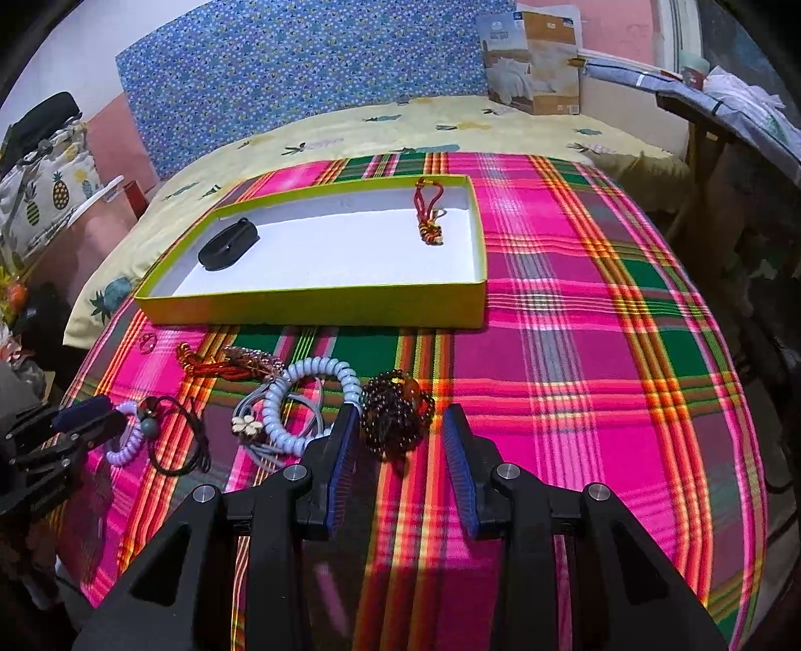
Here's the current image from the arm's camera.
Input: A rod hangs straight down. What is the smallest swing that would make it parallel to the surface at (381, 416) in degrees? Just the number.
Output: 69
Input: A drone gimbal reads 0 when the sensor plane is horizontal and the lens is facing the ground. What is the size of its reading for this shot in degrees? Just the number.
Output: 42
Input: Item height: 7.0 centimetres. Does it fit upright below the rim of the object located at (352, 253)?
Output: no
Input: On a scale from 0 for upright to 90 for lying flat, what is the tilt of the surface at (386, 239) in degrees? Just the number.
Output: 89
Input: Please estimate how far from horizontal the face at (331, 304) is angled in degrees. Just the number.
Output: 89
